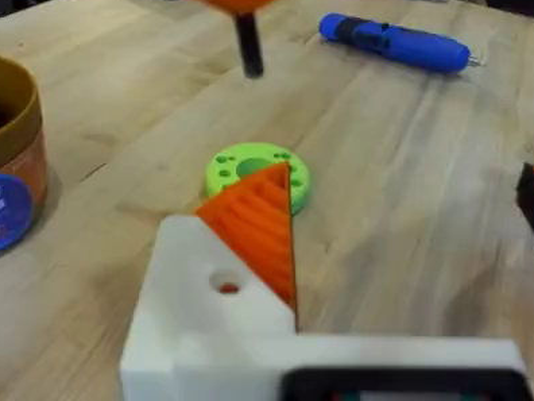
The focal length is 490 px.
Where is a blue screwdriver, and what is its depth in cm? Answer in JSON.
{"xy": [420, 49], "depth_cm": 63.7}
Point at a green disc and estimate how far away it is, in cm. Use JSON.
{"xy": [246, 157], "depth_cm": 42.9}
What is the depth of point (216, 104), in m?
0.531
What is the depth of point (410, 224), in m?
0.414
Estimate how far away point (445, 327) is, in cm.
33.6
